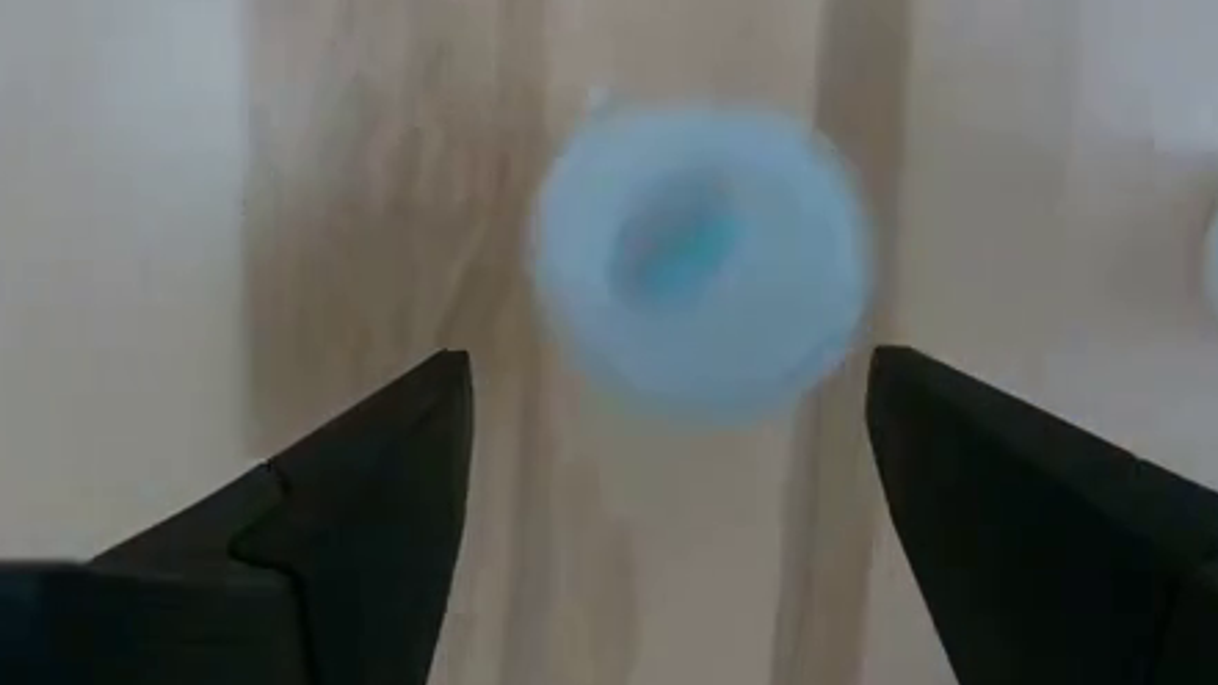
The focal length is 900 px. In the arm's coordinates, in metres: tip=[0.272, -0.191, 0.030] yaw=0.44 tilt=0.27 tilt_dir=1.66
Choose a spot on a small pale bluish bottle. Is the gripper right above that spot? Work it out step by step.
Small pale bluish bottle: at (697, 261)
Spot straight below the gripper: (629, 331)
Offset right in the picture ≈ 0.011 m
Offset up in the picture ≈ 0.012 m
Picture right, in the arm's axes = (cos(yaw), sin(yaw)) = (cos(0.44), sin(0.44)) = (0.905, 0.426)
Picture up, in the arm's axes = (-sin(yaw), cos(yaw)) = (-0.426, 0.905)
Move = offset right × picture right + offset up × picture up = 0.011 × (0.905, 0.426) + 0.012 × (-0.426, 0.905) = (0.005, 0.016) m
Goal = tip + move = (0.272, -0.191) + (0.005, 0.016) = (0.277, -0.175) m
Length of the move = √(0.005² + 0.016²) = 0.017 m
Lined up (within 0.02 m)? 0.017 < 0.02, so yes
